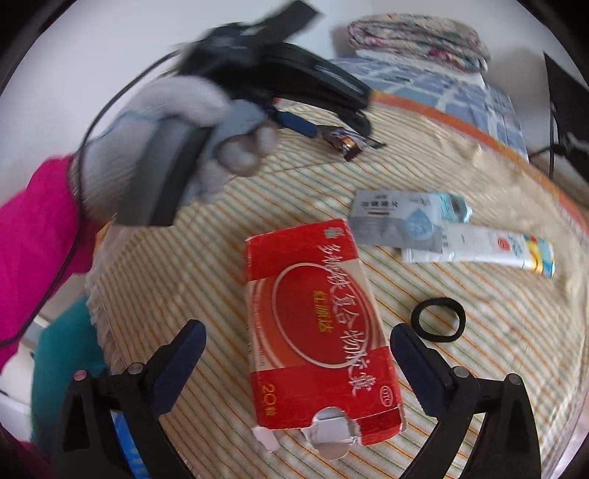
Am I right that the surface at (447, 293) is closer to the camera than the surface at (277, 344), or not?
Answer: No.
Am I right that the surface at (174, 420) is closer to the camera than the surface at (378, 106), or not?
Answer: Yes.
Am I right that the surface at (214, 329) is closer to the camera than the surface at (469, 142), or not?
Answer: Yes.
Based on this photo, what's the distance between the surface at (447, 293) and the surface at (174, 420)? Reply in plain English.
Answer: A straight line from the surface at (447, 293) to the surface at (174, 420) would be 23.0 cm long.
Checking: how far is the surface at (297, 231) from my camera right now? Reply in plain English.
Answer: The surface at (297, 231) has a depth from the camera of 15.8 cm.
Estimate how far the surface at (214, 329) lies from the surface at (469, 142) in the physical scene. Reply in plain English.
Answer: The surface at (469, 142) and the surface at (214, 329) sit about 38.9 cm from each other.
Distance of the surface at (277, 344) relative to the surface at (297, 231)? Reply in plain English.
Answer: From the surface at (297, 231) to the surface at (277, 344) it is 7.8 cm.
